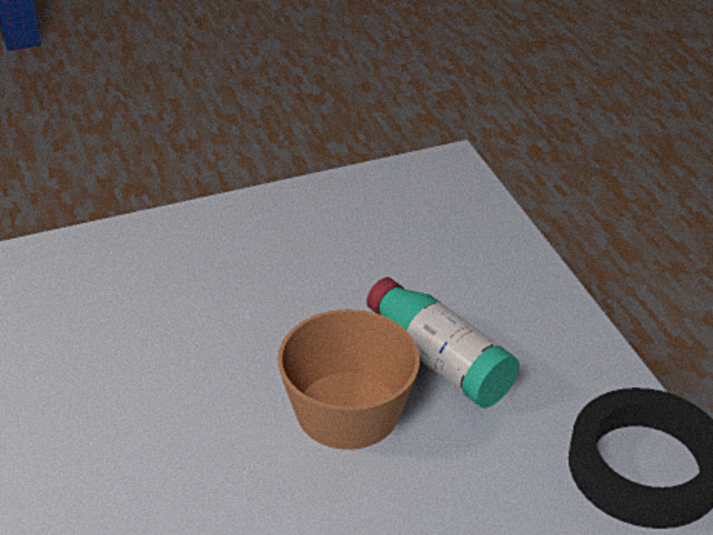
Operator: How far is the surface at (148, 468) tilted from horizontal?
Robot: 0°
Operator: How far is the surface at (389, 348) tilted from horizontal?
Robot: 78°
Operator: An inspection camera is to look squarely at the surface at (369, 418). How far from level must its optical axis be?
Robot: 12°
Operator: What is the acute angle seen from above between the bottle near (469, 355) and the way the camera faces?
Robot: 42°
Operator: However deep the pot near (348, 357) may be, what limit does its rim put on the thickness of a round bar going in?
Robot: 9.5cm
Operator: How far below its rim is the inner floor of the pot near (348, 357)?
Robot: 5.2cm
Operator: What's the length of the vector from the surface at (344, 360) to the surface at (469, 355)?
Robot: 9.8cm
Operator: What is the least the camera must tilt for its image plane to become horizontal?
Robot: 49°
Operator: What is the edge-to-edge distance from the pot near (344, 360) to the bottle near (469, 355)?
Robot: 2.1cm
